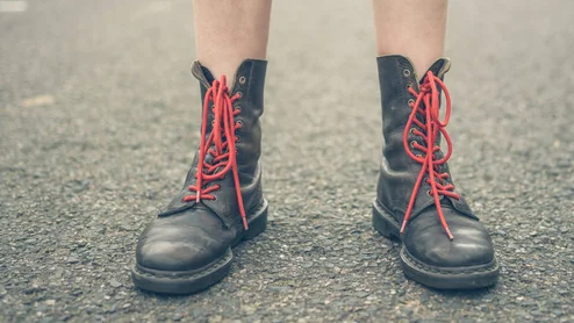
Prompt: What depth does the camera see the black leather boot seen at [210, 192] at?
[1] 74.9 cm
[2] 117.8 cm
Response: 2

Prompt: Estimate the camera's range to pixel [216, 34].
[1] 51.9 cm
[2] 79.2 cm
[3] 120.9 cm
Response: 3

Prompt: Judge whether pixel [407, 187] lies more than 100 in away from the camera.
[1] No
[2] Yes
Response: 1

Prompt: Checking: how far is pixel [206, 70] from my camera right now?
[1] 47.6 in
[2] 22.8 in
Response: 1

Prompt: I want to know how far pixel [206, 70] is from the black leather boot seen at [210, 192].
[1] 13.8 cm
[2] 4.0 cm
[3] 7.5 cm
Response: 1

